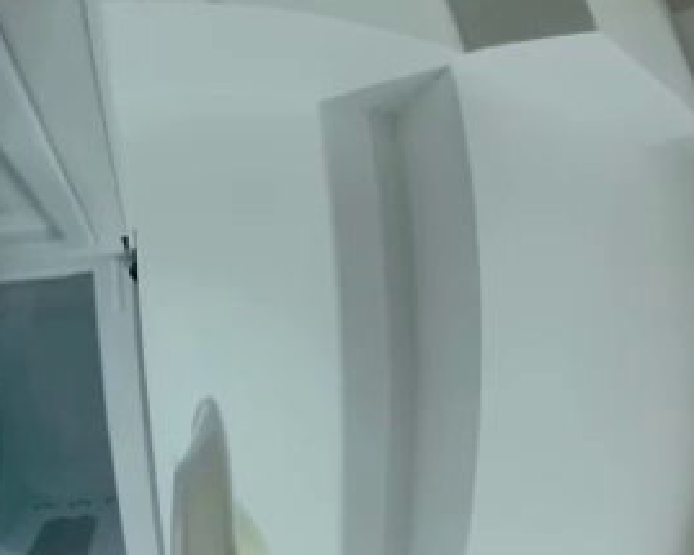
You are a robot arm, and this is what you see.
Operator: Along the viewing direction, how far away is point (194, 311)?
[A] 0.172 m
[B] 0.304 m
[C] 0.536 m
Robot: C
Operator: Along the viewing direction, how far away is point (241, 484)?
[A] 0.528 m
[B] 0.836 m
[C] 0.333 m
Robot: A
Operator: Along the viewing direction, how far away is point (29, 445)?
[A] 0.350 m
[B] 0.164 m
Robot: A
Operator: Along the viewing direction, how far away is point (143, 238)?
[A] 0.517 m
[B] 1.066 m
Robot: A
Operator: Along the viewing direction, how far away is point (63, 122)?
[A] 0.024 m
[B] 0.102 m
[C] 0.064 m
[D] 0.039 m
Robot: B
